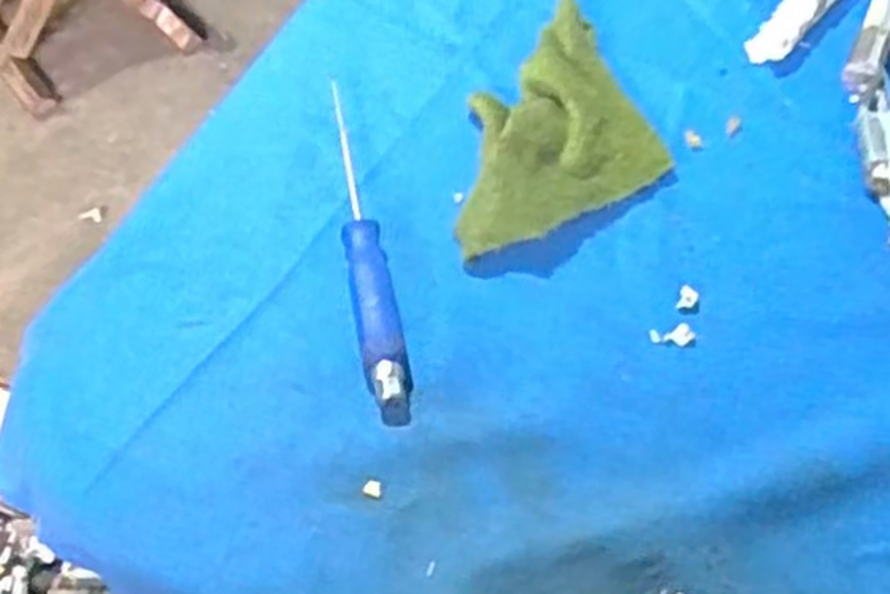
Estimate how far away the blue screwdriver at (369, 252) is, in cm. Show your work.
Edge pixels: (333, 80), (397, 427)
True size across the view ≈ 16.1 cm
Size in the image = √((397 − 333)² + (427 − 80)²) = 353 px
Focal length ≈ 1010 px
Depth = focal length × true size / size in the image = 1010 × 16.1 / 353 = 46.1 cm
